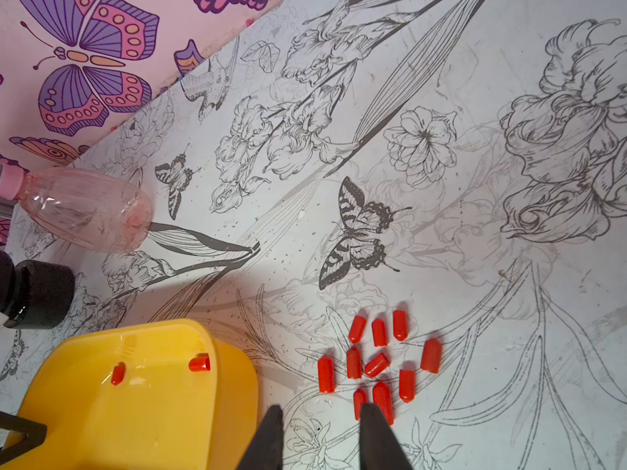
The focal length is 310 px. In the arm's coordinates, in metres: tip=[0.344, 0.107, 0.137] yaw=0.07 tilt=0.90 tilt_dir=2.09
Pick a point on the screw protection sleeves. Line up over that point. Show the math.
Screw protection sleeves: pixel (377, 362)
Where the gripper would land: (417, 389)
Offset right in the image ≈ -0.024 m
Offset up in the image ≈ 0.015 m
Image right, in the arm's axes = (cos(yaw), sin(yaw)) = (cos(0.07), sin(0.07)) = (0.998, 0.070)
Image up, in the arm's axes = (-sin(yaw), cos(yaw)) = (-0.070, 0.998)
Move = offset right * image right + offset up * image up = -0.024 * (0.998, 0.070) + 0.015 * (-0.070, 0.998) = (-0.025, 0.013) m
Goal = tip + move = (0.344, 0.107) + (-0.025, 0.013) = (0.319, 0.120) m
Distance to move = sqrt((-0.025)^2 + 0.013^2) = 0.028 m
Already lined up (within 0.02 m)? 0.028 >= 0.02, so no
